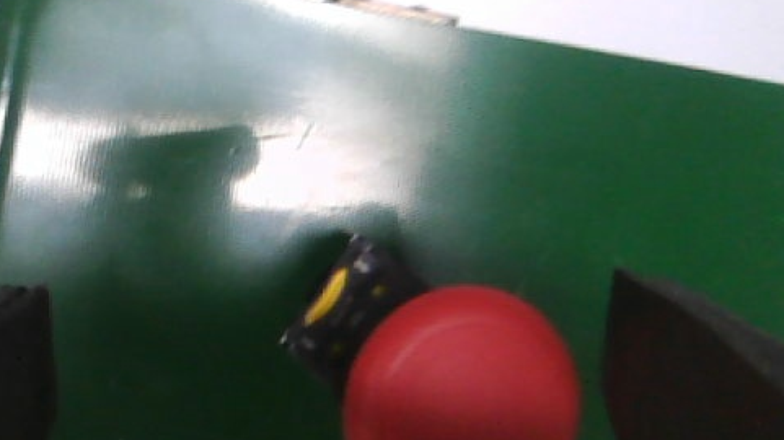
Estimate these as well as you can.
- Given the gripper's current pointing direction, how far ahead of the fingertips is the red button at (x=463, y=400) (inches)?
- Around 0.5 in to go.
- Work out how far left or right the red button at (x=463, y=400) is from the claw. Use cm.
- Around 2.3 cm to the right.
